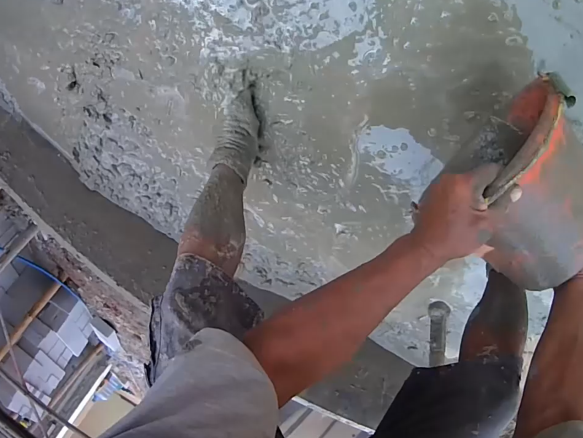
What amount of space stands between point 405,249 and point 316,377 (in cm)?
14.8

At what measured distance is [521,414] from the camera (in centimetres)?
33.7

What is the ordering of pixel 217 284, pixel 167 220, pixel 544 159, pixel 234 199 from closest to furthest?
pixel 544 159 < pixel 217 284 < pixel 234 199 < pixel 167 220

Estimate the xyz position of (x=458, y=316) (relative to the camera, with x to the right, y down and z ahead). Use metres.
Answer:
(0.424, 0.264, 0.889)

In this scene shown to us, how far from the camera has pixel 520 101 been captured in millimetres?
478

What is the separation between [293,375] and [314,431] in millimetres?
1413

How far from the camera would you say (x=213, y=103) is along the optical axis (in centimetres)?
67.8

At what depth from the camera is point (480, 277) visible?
78.2 centimetres

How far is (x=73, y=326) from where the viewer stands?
7.436ft

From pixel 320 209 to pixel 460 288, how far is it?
1.282 ft

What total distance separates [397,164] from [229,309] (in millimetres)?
403

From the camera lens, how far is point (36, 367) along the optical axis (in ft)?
6.477

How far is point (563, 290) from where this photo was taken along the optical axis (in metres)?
0.407

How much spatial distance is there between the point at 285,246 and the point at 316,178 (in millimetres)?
232

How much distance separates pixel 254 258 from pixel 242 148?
14.25 inches

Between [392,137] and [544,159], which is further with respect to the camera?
[392,137]

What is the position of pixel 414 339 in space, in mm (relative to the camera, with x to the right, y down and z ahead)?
(352, 358, 1023)

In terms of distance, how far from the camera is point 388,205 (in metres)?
0.761

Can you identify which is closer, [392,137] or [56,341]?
[392,137]

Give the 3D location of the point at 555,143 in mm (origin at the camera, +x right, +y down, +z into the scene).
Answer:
(287, -69, 333)

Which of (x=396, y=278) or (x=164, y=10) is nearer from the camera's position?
(x=396, y=278)

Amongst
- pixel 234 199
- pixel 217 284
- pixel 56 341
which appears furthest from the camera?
pixel 56 341

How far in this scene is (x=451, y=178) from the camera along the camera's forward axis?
34.1cm
